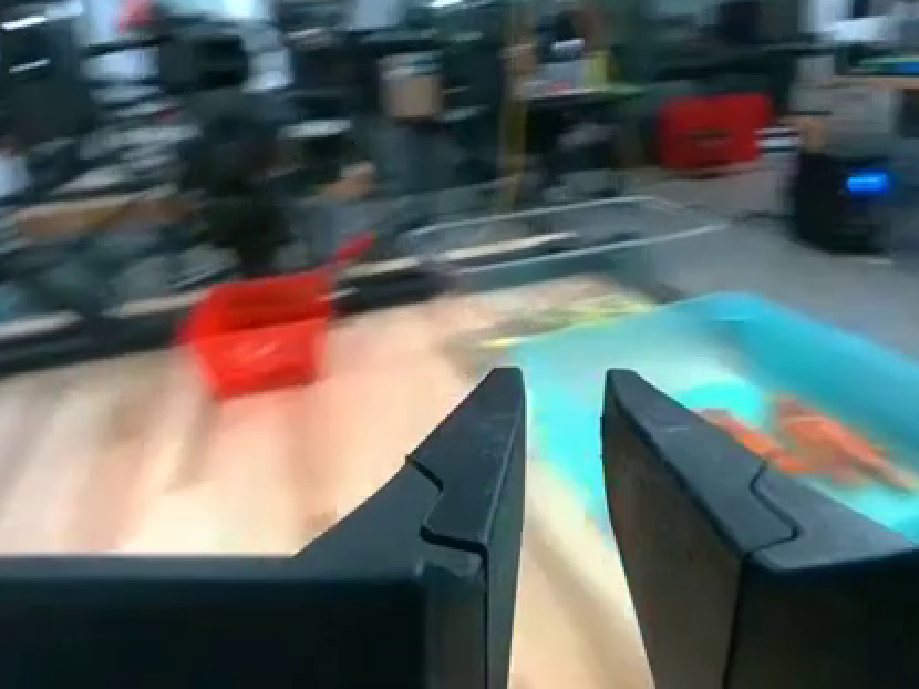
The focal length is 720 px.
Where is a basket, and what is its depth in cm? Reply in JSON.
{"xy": [244, 368], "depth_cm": 57.8}
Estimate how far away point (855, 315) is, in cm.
273.3
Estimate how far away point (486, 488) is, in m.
0.07
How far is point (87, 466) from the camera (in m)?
0.49
